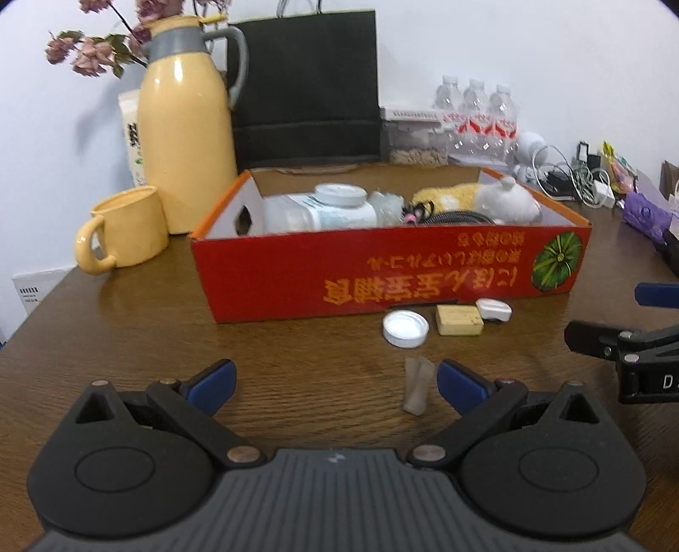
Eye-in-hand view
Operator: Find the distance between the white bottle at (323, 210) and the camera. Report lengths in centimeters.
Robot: 22.7 cm.
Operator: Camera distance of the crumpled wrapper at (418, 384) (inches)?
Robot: 6.5 in.
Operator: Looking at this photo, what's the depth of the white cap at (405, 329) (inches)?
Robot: 8.1 in.
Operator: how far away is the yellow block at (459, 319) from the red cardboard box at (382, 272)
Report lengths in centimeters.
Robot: 6.4 cm.
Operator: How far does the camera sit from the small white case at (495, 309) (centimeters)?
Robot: 21.0 cm.
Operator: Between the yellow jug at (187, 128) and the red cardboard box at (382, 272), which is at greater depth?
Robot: The yellow jug.
